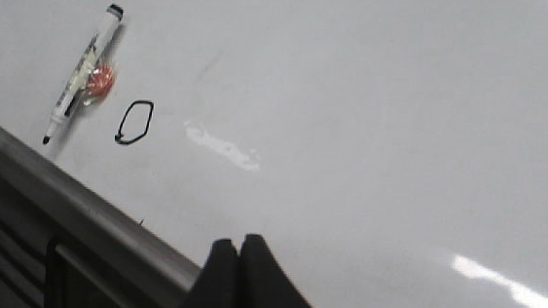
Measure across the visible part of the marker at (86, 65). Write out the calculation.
True size ≈ 14.2 cm
Opposite edges: (45, 143), (118, 5)
Size in the image = √((118 − 45)² + (143 − 5)²) = 156 px
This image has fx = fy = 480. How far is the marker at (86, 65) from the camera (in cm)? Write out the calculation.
Depth = focal length × true size / size in the image = 480 × 14.2 / 156 = 43.7 cm
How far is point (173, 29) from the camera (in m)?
0.423
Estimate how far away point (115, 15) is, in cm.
43.7
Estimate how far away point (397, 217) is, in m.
0.291
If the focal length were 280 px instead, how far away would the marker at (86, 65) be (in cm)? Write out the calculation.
Depth = focal length × true size / size in the image = 280 × 14.2 / 156 = 25.5 cm
